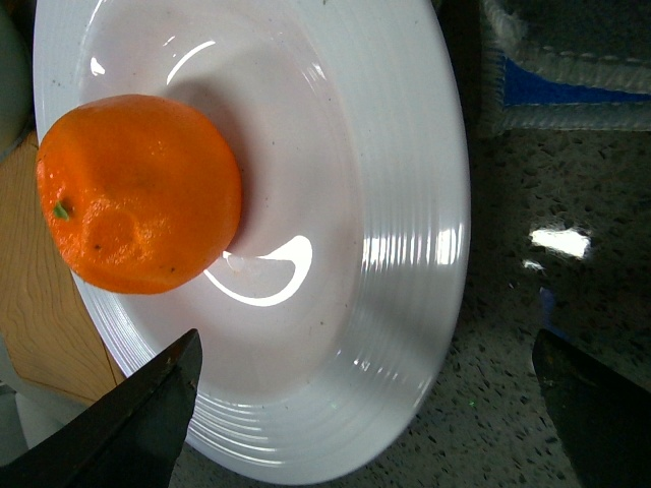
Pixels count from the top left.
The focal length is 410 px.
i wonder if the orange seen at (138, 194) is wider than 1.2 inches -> Yes.
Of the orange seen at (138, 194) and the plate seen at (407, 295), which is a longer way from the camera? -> orange
